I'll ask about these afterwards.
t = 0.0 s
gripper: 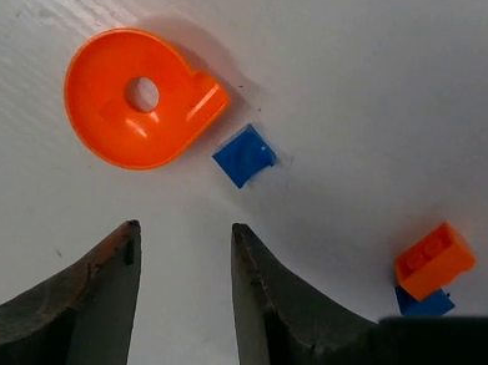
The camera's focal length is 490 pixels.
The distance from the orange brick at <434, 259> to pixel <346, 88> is 6.4 centimetres.
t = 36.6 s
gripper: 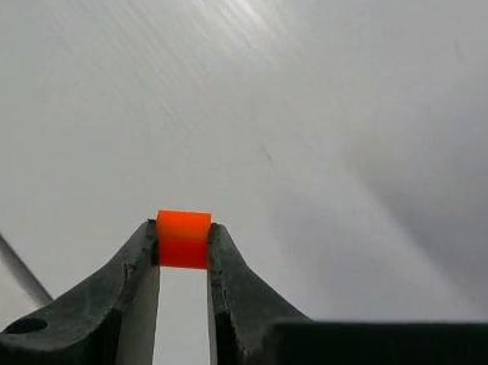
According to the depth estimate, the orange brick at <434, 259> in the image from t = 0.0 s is 16.9 centimetres from the camera.
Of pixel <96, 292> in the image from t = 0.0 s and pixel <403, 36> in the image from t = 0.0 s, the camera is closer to pixel <96, 292> in the image from t = 0.0 s.
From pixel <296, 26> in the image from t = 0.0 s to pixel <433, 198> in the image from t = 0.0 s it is 7.6 centimetres.
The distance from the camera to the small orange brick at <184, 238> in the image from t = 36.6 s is 13.8 centimetres.
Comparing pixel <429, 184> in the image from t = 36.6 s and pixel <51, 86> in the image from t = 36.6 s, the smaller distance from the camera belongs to pixel <429, 184> in the image from t = 36.6 s.
